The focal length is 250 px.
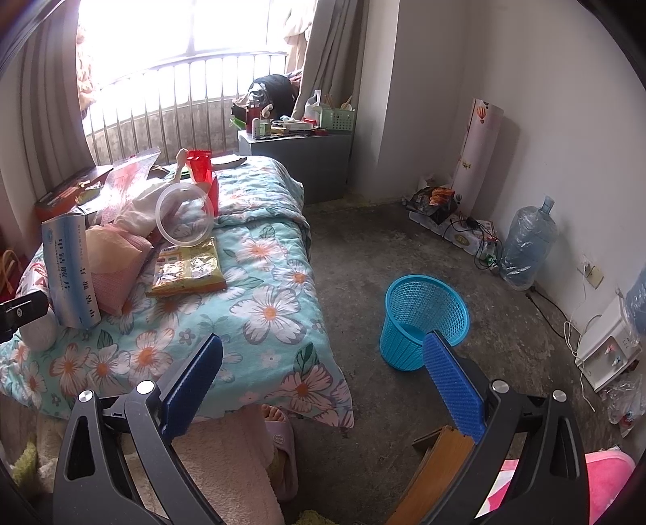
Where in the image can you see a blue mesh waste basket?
[422,319]

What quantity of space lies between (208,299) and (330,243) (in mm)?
919

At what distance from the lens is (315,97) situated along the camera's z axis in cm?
115.0

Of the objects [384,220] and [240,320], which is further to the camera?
[384,220]

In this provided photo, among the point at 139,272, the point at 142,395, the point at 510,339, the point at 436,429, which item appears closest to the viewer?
the point at 142,395

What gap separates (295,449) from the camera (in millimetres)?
511

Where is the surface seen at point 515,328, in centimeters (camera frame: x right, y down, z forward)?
(85.4, 26.7, 81.3)

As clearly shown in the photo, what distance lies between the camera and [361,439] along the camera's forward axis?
0.540 m

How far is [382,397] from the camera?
0.632m

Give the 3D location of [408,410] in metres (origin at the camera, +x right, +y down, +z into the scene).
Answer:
(0.254, 0.414, 0.598)

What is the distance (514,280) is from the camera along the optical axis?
990 mm

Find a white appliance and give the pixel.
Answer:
[606, 351]

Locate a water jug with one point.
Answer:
[527, 250]

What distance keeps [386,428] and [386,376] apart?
16.7 cm

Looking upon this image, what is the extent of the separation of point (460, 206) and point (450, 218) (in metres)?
0.138

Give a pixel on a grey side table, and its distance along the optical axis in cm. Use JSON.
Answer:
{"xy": [299, 162], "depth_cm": 119.3}

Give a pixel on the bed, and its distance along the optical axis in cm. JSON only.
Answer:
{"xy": [267, 311], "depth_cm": 24.2}

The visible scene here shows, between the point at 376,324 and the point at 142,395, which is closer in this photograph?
the point at 142,395

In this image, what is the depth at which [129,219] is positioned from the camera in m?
0.253

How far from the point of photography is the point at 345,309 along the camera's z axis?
2.855 ft

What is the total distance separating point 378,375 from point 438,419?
0.789ft

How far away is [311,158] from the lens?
1212mm
